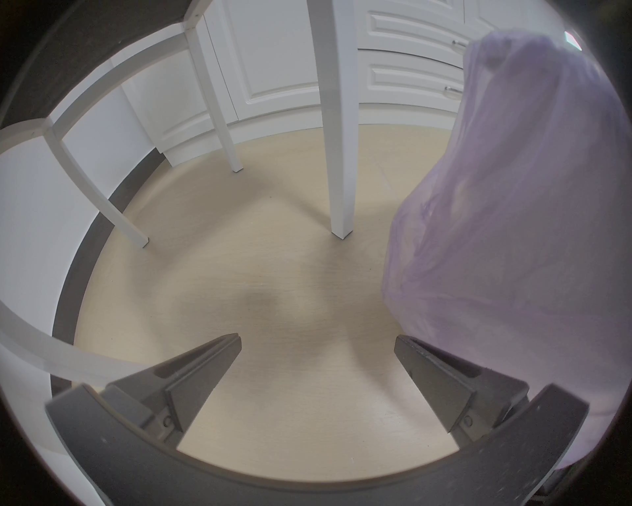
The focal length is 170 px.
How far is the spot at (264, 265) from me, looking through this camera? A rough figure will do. About 10 inches
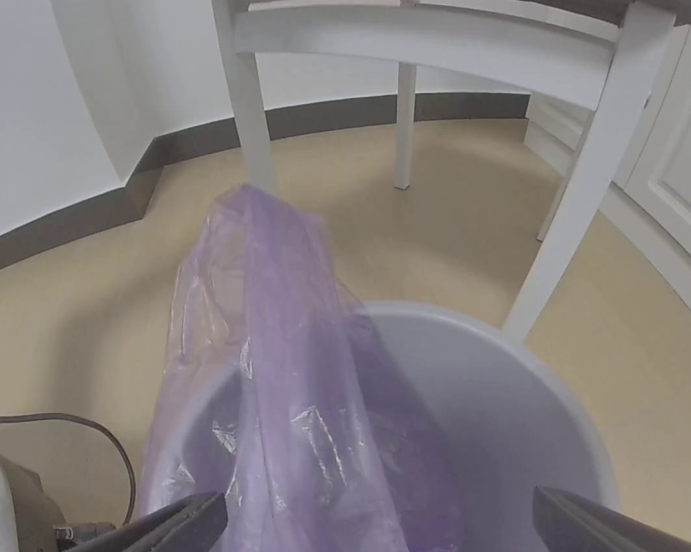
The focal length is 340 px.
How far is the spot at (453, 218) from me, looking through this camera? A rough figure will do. About 26 inches
